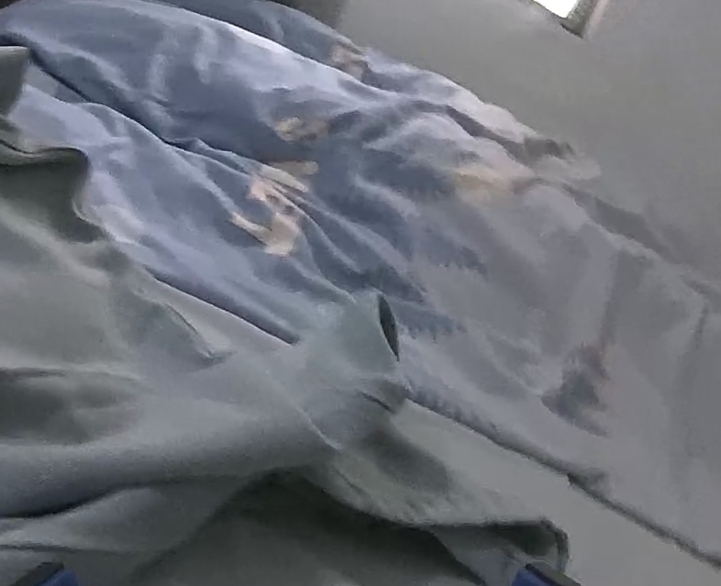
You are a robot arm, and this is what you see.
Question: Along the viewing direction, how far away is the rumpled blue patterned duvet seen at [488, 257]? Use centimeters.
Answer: Approximately 77.2 cm

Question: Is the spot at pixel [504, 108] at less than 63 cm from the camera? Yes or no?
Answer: No

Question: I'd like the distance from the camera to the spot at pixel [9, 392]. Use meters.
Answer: Approximately 0.228 m

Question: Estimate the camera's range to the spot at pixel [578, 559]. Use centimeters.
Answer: Approximately 41.8 cm

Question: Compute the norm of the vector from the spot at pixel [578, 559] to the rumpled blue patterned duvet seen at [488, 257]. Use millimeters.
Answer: Approximately 415 mm

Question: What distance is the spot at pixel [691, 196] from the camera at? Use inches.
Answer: Approximately 48.6 in

